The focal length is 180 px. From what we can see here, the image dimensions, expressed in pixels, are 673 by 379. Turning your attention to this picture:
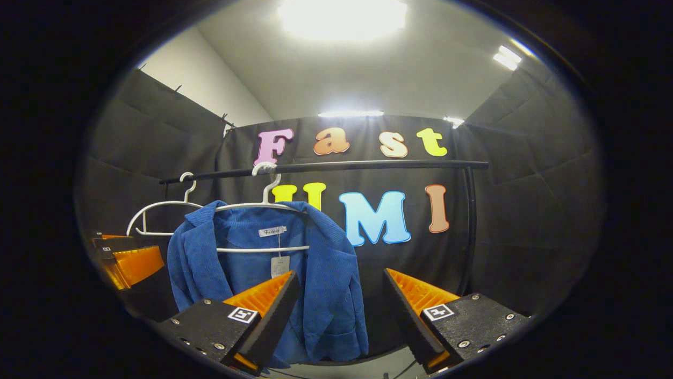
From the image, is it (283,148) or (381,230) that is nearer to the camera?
(381,230)

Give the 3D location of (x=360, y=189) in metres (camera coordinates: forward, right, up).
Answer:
(0.905, 0.127, 0.000)

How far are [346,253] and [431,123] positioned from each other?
1277 mm

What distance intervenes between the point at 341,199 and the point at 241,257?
0.664m

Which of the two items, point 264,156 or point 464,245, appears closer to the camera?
point 464,245

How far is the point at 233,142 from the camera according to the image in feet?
3.576

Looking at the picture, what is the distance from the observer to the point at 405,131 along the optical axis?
106.5 cm

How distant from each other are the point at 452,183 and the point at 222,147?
1617mm

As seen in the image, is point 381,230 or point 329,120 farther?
point 329,120

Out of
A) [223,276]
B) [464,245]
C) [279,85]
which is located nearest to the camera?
[223,276]

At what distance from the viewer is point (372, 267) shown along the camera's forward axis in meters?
0.753

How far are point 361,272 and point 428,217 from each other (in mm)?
476

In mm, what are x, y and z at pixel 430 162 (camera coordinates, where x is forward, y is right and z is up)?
(289, 177, 59)

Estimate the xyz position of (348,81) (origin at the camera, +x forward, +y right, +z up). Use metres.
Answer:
(1.822, 0.141, 1.582)

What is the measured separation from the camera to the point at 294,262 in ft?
1.055

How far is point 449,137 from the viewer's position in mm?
995

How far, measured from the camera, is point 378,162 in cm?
29.9

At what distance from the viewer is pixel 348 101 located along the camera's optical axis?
2.256 m

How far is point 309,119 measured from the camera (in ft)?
3.728

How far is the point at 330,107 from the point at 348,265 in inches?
104.51

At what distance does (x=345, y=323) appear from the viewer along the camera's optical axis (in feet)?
1.072

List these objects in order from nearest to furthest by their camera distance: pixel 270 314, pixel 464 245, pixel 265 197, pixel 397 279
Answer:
pixel 270 314 < pixel 397 279 < pixel 265 197 < pixel 464 245

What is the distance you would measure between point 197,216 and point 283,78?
7.477 ft
